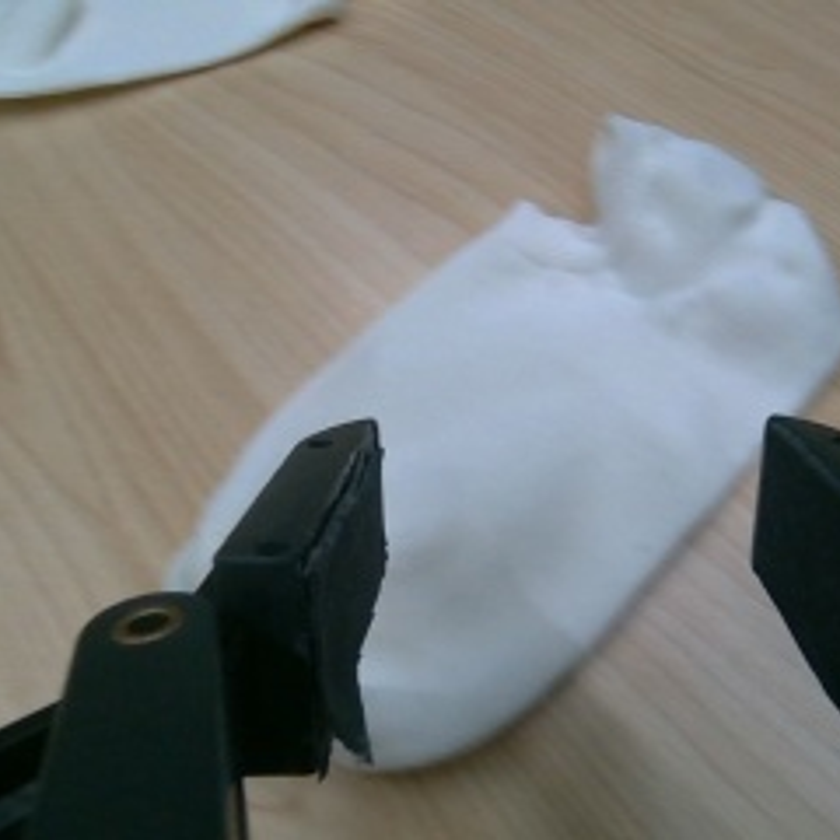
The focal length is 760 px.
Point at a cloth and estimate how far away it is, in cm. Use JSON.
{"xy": [579, 369], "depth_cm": 17.5}
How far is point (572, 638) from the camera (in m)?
0.141
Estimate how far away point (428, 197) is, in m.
0.204
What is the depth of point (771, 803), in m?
0.129
